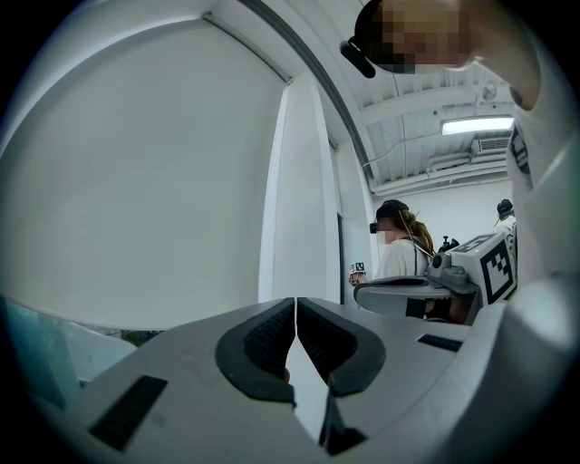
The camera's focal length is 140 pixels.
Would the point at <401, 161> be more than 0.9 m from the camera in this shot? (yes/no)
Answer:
Yes
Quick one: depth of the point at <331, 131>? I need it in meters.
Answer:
The depth is 1.23 m.
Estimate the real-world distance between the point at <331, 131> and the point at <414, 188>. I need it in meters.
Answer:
~1.80 m
